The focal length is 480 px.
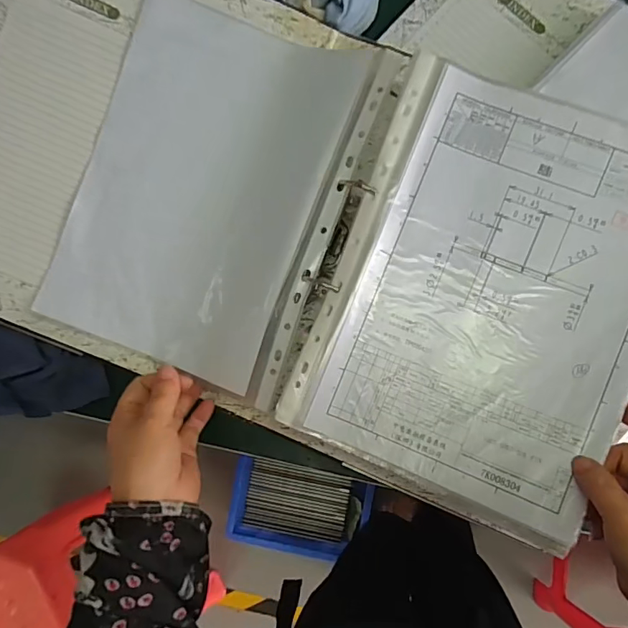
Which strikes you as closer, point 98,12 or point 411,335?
point 411,335

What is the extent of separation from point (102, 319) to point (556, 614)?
1.017m

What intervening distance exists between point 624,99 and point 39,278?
527 millimetres

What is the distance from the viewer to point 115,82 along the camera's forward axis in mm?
470

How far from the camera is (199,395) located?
0.431 m

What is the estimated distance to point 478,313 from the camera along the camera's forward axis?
357 millimetres

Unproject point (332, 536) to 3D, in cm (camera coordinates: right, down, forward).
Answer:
(4.5, 50.7, 102.4)

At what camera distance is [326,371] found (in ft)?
1.221

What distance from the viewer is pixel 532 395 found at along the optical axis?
332 millimetres

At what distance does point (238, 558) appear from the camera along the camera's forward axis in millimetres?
1127

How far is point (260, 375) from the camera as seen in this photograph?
15.49 inches

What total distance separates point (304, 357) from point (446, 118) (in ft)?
0.702

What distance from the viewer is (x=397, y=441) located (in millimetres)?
353

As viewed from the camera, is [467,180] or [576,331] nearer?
[576,331]

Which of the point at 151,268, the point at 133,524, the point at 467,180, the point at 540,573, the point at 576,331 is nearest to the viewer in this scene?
the point at 133,524

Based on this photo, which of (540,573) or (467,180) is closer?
(467,180)

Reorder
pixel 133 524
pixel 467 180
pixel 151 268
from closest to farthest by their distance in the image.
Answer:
1. pixel 133 524
2. pixel 467 180
3. pixel 151 268

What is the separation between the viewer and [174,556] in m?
0.299

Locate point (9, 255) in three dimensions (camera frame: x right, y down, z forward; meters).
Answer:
(-0.262, -0.045, 0.464)

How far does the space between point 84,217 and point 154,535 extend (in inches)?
11.45

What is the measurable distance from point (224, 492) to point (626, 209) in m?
1.018

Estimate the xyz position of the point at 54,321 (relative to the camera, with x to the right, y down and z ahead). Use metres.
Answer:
(-0.222, 0.012, 0.449)

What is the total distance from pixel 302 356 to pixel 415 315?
9.4 centimetres
